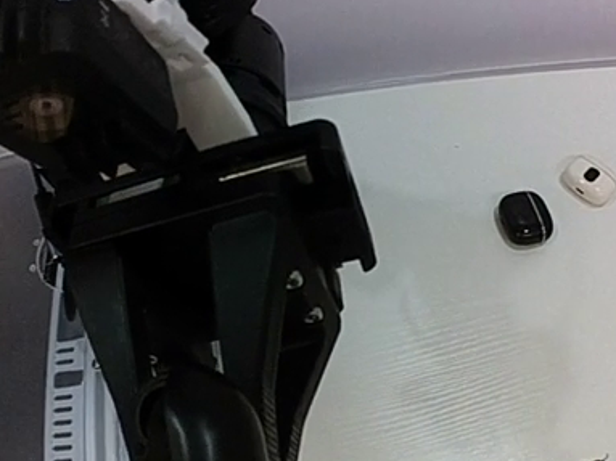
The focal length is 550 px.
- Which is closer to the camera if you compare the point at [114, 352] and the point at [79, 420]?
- the point at [114, 352]
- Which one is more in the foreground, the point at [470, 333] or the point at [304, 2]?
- the point at [470, 333]
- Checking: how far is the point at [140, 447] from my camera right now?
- approximately 11.9 centimetres
